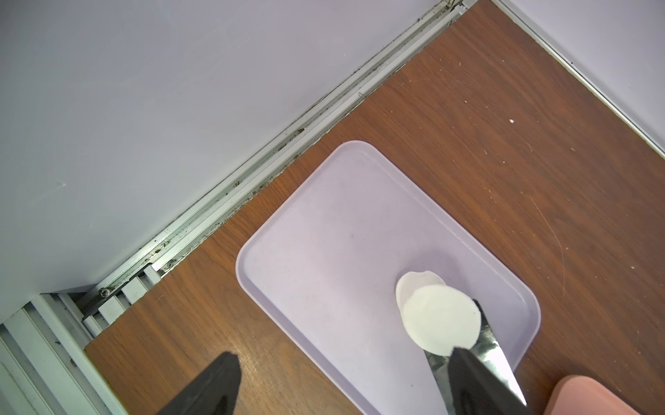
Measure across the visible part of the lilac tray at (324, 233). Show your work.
Physical span ≈ 23.5 cm
Edges: (319, 368), (459, 223)
Apparent span = √((459 - 319)² + (368 - 223)²) = 202 px
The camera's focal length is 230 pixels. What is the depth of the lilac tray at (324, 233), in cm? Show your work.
Depth = focal length × physical span / apparent span = 230 × 23.5 / 202 = 26.8 cm
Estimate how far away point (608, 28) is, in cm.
34.1
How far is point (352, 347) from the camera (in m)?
0.264
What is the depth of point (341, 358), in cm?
26.1
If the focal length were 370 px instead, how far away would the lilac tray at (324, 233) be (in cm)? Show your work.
Depth = focal length × physical span / apparent span = 370 × 23.5 / 202 = 43.0 cm
